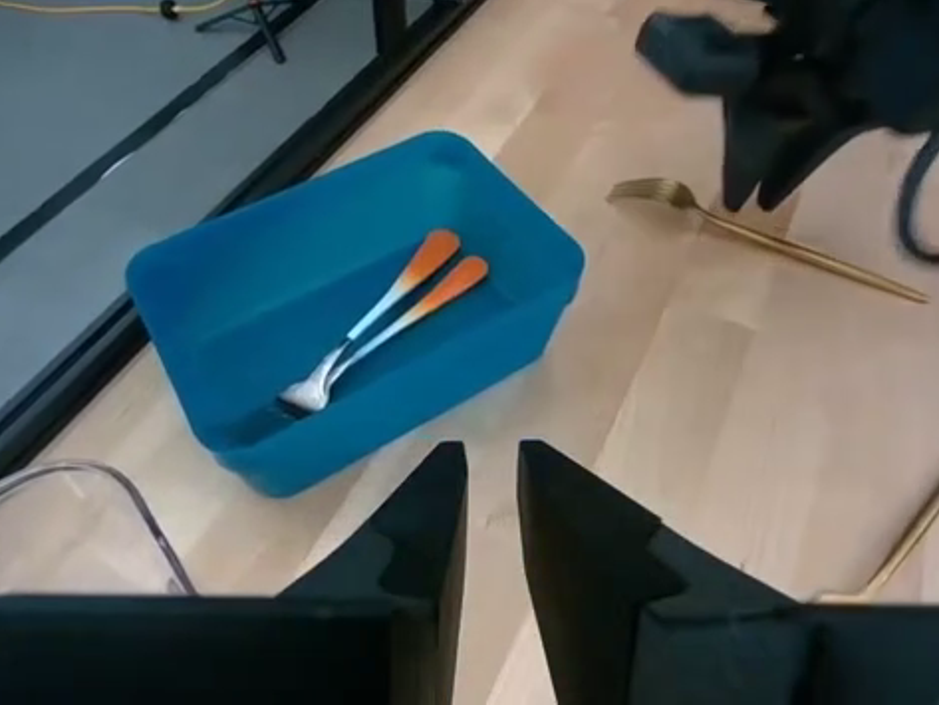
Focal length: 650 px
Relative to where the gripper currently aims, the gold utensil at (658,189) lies 5.3 inches to the right and 0.6 inches up.
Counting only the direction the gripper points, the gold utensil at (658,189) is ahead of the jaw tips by 12.7 inches.
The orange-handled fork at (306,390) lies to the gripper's left.
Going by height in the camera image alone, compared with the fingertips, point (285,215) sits higher.
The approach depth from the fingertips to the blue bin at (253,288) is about 9.8 inches.
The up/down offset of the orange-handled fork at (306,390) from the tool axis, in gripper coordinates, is 2.5 inches down.
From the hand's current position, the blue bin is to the left.
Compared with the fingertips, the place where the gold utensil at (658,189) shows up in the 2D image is higher.
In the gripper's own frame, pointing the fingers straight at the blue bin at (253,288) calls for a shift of 4.3 inches to the left and 1.2 inches down.
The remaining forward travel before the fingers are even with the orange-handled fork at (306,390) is 7.1 inches.
